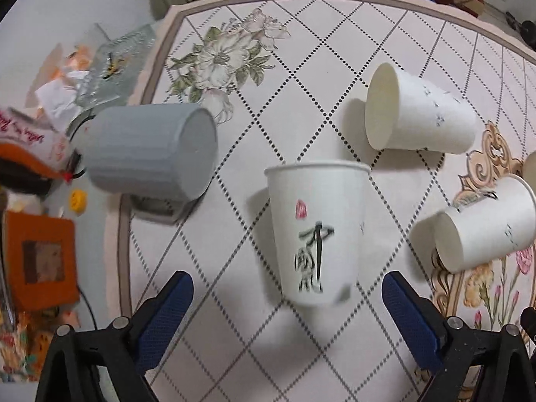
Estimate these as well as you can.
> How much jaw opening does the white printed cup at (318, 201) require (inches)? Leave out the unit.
2.2
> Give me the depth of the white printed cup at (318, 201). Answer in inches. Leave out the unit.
5.2
